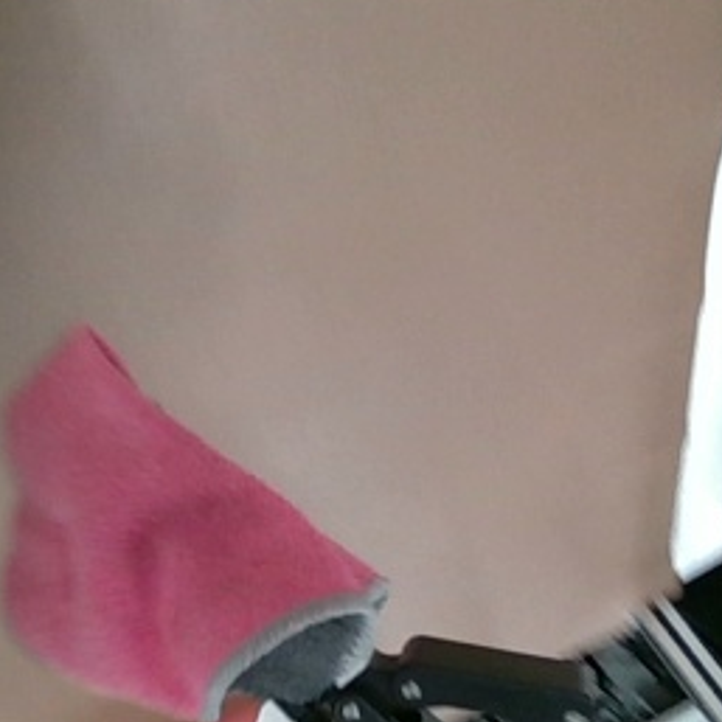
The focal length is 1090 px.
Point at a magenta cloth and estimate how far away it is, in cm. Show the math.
Position in the image: (164, 577)
Edge pixels: (67, 673), (241, 470)
Apparent size = √((241 − 67)² + (673 − 470)²) = 267 px
Actual size ≈ 9.2 cm
Distance from the camera = focal length × actual size / apparent size = 1090 × 9.2 / 267 = 37.6 cm
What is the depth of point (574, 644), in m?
1.29
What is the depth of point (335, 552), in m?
0.34
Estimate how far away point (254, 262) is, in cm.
62.3
